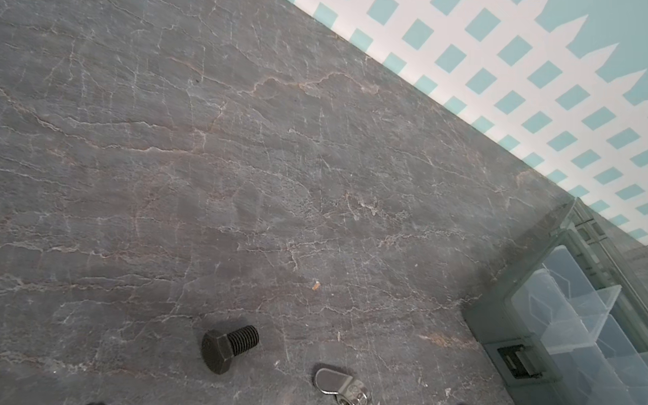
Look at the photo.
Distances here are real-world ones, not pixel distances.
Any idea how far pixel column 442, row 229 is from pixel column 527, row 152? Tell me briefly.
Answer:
About 337 millimeters apart.
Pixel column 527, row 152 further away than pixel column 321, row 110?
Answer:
yes
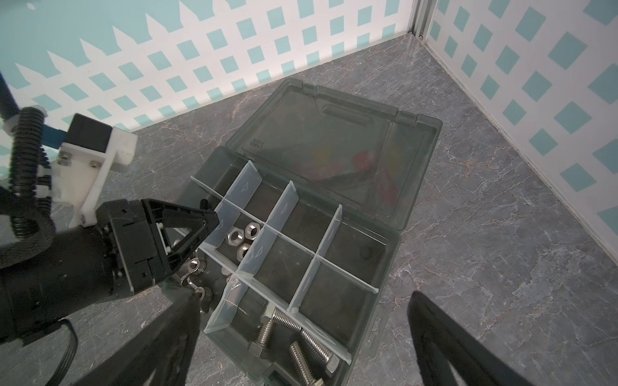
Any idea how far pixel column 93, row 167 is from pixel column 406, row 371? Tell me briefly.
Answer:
About 354 millimeters apart.
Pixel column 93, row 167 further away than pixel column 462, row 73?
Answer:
no
